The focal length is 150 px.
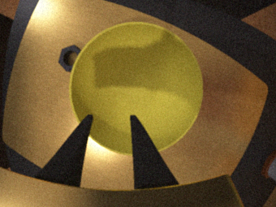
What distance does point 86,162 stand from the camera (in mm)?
252

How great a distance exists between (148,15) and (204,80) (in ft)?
0.48

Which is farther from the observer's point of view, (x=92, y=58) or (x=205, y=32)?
(x=205, y=32)

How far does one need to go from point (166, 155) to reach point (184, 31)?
224 millimetres

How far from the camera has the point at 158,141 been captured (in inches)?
8.22

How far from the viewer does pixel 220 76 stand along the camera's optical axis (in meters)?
0.24

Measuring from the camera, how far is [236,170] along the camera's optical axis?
28.6cm

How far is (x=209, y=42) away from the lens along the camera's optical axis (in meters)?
0.23

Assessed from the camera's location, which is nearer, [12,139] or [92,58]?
[92,58]

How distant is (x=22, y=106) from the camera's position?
22.5 centimetres

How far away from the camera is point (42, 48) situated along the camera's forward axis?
0.21m

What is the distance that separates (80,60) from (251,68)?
0.33 m

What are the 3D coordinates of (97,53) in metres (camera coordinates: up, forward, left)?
(0.070, 0.192, 0.057)

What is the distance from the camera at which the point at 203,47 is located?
0.23 meters

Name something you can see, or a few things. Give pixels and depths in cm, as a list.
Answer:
- bowl (136, 85): 22.9 cm
- nut (66, 56): 20.6 cm

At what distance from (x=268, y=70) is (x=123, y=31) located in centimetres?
34.4

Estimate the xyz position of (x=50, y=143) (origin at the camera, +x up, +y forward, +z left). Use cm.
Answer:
(-8.2, 24.2, 16.7)
